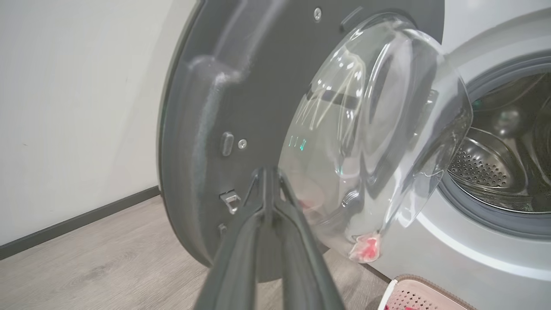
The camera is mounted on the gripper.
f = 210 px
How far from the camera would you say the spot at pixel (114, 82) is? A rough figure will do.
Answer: approximately 25 inches
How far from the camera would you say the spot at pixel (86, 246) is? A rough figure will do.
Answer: approximately 26 inches
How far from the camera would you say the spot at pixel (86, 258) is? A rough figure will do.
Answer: approximately 25 inches
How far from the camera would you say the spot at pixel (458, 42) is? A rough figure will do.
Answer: approximately 14 inches
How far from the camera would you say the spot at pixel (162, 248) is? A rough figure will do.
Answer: approximately 27 inches
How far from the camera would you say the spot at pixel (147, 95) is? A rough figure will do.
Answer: approximately 27 inches
